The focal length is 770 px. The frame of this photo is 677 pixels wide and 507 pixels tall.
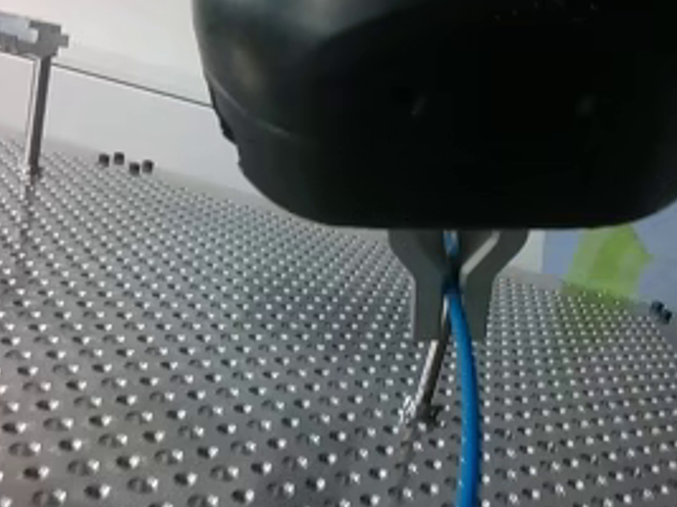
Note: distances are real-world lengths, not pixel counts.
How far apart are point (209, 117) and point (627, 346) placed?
2.747 ft

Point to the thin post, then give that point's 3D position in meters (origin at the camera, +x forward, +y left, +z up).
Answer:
[427, 378], at (0.344, -0.040, -0.057)

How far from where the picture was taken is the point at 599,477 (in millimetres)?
325

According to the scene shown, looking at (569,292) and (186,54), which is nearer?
(569,292)

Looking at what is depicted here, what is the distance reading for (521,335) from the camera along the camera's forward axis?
0.506 m

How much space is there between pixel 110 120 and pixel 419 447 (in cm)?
105.3

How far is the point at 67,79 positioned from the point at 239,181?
1.014ft

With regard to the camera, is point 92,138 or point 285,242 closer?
point 285,242

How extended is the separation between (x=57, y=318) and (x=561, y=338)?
32.8 cm

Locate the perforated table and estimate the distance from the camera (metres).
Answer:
(97, 389), 0.302 metres

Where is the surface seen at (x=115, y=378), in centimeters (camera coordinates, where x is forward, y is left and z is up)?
(31.4, 8.9, -5.1)

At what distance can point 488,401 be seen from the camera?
1.244 feet

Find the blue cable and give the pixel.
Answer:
(470,452)

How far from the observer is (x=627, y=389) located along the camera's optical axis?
1.477 feet

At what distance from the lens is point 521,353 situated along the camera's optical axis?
46.9cm

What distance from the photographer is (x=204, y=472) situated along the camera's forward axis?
0.858 ft

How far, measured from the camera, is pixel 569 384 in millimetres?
433

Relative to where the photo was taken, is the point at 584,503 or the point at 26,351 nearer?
the point at 584,503

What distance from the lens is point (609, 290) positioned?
0.717 m

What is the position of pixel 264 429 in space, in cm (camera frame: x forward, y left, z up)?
(30.4, 2.9, -7.0)
